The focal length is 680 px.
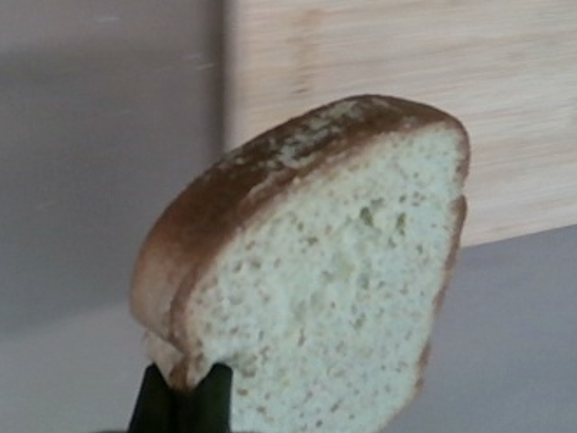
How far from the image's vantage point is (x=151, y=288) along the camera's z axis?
0.15m

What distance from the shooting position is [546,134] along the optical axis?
0.35 meters

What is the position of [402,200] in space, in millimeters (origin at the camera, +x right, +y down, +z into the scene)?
(30, -4, 182)

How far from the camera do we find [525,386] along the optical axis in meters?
0.53

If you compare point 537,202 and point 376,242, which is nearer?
point 376,242

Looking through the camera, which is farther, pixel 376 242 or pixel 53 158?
pixel 53 158

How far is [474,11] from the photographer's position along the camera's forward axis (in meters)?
0.28

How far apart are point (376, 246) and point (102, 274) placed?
0.593 ft

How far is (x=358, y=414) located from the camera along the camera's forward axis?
22.6 cm

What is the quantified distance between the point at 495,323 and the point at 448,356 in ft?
0.13

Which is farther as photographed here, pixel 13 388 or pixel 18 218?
pixel 13 388

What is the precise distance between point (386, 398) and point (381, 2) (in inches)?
5.80

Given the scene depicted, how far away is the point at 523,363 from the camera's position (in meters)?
0.51

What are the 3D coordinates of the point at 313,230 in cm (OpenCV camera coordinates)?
(0.5, 0.3, 15.9)

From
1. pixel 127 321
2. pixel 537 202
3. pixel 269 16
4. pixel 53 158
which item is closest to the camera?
pixel 269 16

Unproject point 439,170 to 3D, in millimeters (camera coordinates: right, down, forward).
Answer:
(41, -13, 189)

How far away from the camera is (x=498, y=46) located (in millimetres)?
298

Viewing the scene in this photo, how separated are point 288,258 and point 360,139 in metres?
0.03

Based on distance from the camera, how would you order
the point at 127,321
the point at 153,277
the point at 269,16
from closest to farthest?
the point at 153,277 < the point at 269,16 < the point at 127,321

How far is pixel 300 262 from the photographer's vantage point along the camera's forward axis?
0.16m

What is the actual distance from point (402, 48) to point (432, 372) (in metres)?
0.27

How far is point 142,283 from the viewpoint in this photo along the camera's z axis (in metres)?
0.15

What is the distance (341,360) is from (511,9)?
17.5 centimetres
